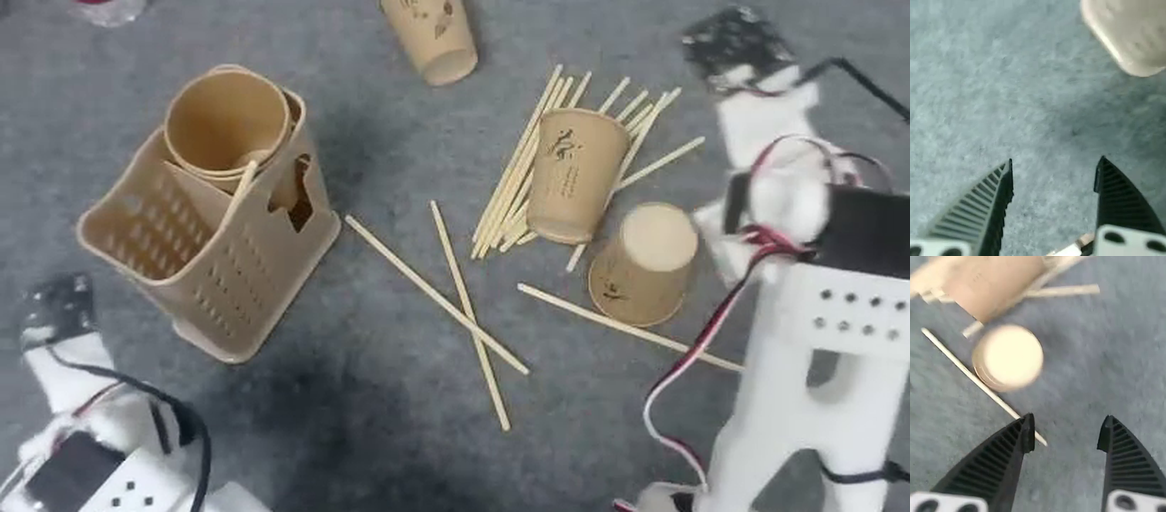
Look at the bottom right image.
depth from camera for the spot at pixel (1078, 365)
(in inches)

About 12.2in.

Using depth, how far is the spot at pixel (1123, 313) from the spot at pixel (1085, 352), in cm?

About 7.5cm.

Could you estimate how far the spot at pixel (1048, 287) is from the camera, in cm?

About 29.2cm.

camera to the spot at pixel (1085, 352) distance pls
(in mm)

About 310mm.

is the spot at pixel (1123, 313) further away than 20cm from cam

Yes.

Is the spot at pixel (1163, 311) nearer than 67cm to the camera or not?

Yes.

